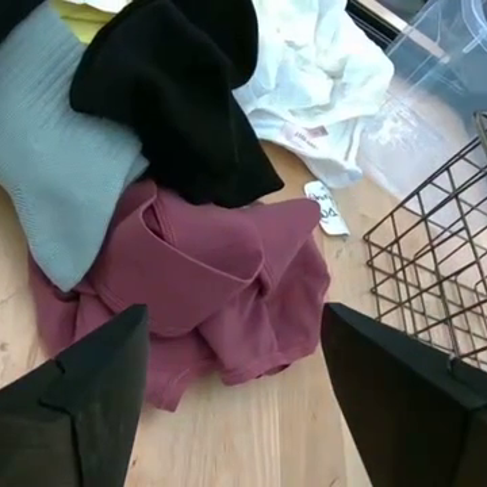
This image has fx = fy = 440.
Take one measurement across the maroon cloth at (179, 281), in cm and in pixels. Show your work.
Real size ≈ 10.3 cm
Edge pixels: (166, 410), (187, 203)
Apparent size = √((187 - 166)² + (410 - 203)²) = 208 px
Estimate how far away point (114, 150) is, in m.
0.21
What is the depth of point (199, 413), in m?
0.23
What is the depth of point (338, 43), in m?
0.39
